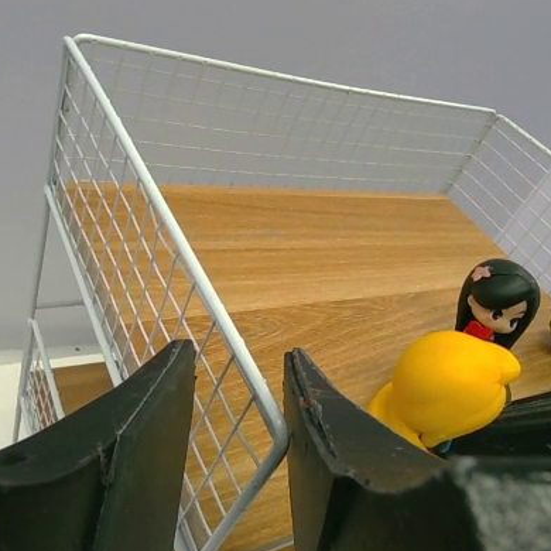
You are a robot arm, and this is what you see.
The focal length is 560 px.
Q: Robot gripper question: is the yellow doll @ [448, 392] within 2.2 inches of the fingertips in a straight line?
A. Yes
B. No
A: B
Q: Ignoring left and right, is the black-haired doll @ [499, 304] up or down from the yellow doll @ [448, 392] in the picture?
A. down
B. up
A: B
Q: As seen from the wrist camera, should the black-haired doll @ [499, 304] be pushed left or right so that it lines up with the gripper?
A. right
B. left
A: B
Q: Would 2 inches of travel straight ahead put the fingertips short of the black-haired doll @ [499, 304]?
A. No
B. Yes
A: B
